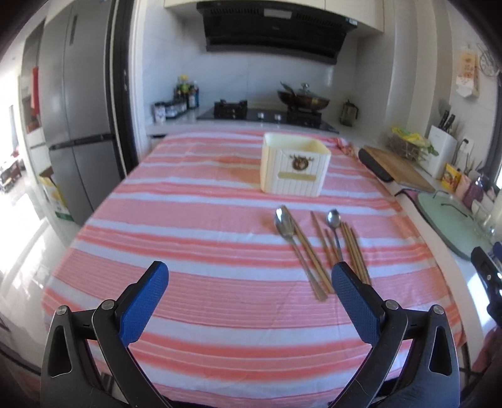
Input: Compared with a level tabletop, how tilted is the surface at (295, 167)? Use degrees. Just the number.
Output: 87
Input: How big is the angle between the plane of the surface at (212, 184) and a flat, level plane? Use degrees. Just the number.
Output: 0
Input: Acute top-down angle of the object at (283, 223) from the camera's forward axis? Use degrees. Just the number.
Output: 24
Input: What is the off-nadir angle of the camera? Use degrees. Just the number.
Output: 53
